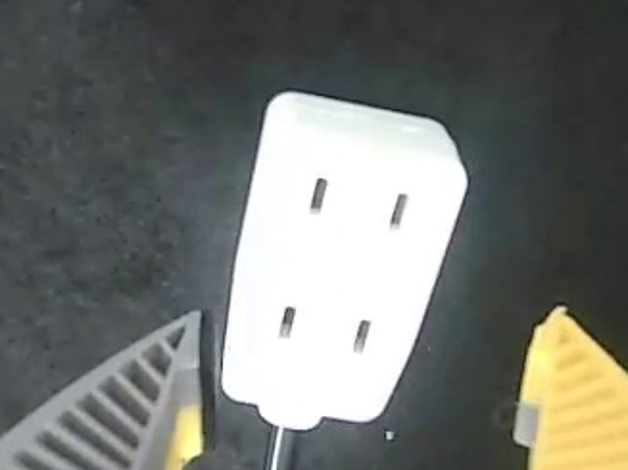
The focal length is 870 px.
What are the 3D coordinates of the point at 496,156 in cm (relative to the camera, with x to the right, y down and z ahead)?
(3.0, -1.3, 14.5)

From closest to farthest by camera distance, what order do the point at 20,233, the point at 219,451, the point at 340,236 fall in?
1. the point at 340,236
2. the point at 20,233
3. the point at 219,451

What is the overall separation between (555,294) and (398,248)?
41 millimetres

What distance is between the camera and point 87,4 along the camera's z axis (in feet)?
0.432

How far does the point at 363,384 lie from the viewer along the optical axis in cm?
13.9

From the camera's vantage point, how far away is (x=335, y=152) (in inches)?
4.77

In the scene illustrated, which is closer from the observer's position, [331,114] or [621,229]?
[331,114]

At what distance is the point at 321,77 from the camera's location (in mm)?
138

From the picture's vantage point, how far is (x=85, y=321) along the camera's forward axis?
0.509 ft

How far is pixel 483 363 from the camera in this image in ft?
0.531

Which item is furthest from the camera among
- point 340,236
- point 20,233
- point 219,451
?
point 219,451

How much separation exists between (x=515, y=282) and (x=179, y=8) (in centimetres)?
7.4

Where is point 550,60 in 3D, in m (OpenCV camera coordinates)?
(0.037, -0.027, 0.138)

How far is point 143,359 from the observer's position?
0.115 meters

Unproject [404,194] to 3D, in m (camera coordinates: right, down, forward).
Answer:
(0.013, -0.006, 0.125)

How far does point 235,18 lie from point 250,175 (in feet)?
0.086

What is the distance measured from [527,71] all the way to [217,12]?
4.9 centimetres

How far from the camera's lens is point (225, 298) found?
154 millimetres

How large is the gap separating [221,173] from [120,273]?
1.03 inches

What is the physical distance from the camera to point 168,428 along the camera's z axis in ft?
0.355

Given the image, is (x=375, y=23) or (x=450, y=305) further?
(x=450, y=305)
